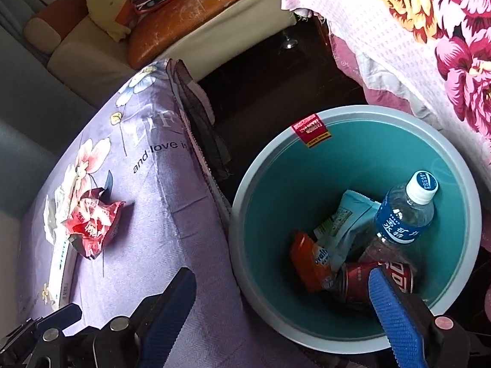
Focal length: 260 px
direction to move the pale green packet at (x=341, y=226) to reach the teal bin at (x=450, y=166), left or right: right
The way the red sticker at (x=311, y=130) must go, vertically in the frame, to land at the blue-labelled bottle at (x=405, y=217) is down.
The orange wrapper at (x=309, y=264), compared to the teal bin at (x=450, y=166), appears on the left side in the image.
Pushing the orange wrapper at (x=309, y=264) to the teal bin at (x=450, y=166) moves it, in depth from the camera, closer
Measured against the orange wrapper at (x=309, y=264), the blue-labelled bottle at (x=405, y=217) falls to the right in the image.
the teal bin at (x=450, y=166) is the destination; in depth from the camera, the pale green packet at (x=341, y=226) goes closer
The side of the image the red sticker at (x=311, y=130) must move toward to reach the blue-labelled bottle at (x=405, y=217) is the right.
